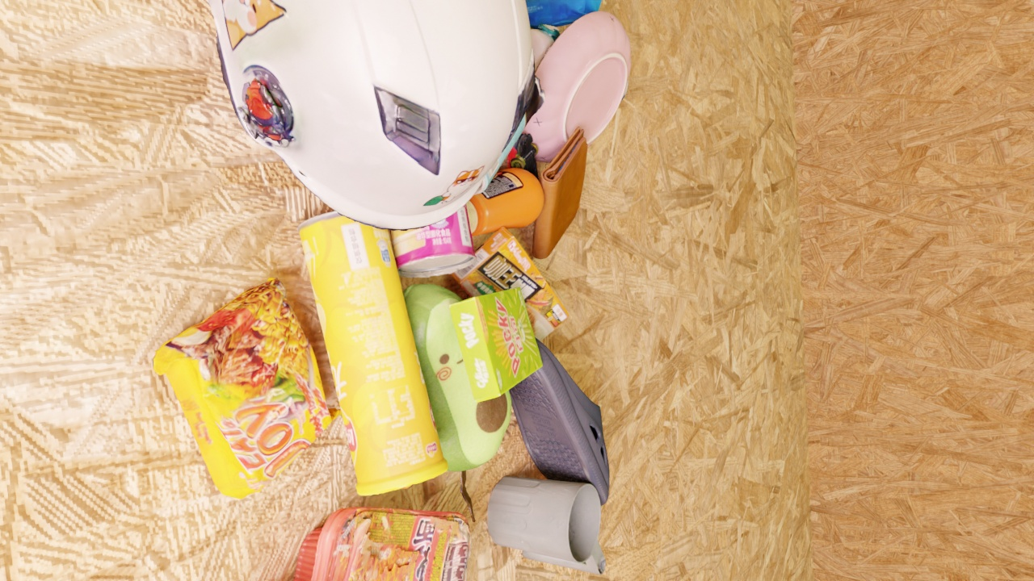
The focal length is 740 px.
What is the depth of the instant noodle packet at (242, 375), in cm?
52.9
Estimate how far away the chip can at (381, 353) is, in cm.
57.6
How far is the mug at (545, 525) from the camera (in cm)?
83.2
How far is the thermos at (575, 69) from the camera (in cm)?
93.9
